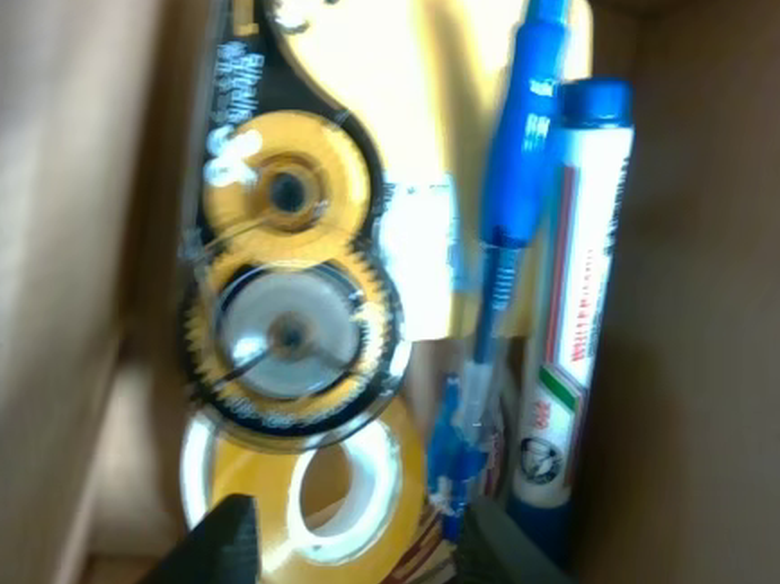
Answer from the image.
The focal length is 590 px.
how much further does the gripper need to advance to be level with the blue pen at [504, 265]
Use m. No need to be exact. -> 0.04 m.
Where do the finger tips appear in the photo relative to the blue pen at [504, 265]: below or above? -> Below.
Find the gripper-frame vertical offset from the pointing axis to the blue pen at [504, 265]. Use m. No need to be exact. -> Up 0.03 m.
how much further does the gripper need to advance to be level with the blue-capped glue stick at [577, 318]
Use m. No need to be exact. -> 0.04 m.
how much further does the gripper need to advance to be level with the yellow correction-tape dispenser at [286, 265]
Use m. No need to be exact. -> 0.03 m.
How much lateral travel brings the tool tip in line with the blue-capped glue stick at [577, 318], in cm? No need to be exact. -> Right 5 cm.
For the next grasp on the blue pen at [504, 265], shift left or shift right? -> Right.
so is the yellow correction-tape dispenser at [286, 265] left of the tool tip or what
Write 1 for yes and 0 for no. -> 1
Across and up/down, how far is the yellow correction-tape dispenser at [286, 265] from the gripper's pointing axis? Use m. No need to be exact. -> Left 0.01 m, up 0.03 m.
